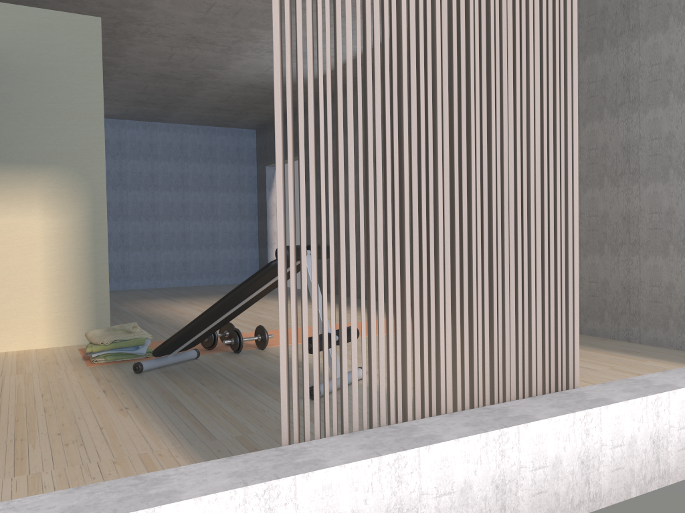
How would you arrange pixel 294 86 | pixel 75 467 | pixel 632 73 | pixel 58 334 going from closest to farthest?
1. pixel 75 467
2. pixel 632 73
3. pixel 58 334
4. pixel 294 86

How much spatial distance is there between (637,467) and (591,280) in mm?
2846

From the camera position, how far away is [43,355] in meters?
4.15

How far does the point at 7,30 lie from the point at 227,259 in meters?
6.47

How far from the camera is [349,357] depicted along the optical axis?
387cm

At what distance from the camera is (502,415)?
171 cm

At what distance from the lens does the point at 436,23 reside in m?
1.72

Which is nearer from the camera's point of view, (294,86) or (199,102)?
(294,86)

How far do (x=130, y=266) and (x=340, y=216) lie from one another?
29.0 feet

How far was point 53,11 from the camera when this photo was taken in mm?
4408

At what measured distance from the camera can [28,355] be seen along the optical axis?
4.14 meters

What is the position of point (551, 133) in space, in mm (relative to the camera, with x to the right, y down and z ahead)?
(687, -406, 1950)

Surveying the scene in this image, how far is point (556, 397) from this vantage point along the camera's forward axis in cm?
189

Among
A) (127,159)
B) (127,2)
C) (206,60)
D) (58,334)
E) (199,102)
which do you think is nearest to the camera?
(58,334)

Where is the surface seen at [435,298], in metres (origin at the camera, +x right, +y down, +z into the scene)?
(0.28, 0.13, 1.78)

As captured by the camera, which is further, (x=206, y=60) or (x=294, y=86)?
(x=294, y=86)

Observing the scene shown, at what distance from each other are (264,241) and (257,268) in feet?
1.92

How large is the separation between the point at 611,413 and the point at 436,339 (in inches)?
22.9

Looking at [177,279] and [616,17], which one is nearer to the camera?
[616,17]

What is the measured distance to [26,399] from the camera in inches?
117

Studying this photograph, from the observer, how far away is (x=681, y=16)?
3.83 m

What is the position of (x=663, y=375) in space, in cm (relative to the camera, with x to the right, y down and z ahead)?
(117, 43, 216)

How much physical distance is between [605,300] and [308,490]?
3.69m
